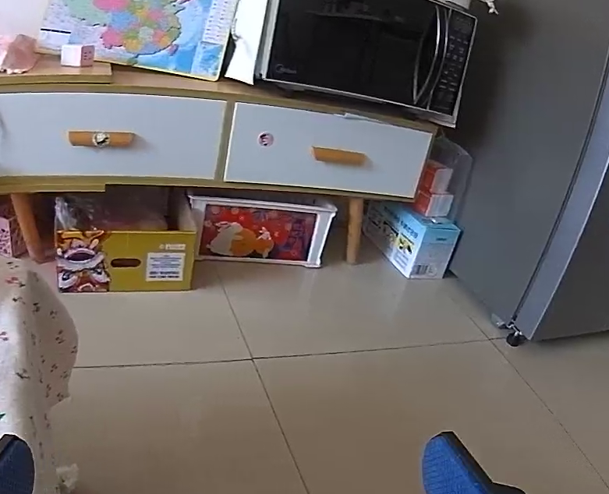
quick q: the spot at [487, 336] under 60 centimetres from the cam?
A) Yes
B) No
B

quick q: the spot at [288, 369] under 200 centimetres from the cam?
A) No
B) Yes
B

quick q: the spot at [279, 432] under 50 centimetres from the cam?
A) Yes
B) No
B

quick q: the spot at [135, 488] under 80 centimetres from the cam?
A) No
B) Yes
B

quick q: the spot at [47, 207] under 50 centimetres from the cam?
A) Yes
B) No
B

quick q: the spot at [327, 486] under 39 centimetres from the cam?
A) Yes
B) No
B

